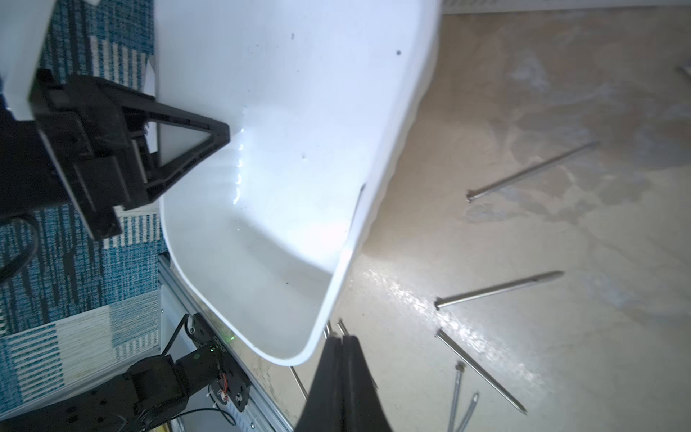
From the lens, the spot at pixel <545, 166> is about 6.2 in away.
The spot at pixel <402, 370> has a depth from the camera of 9.5 in.
Weighing the spot at pixel <250, 45> against the spot at pixel <358, 329> for camera distance, the nearer is the spot at pixel <250, 45>.
In this image, the depth of the spot at pixel <521, 206> is roughly 6.6 in.
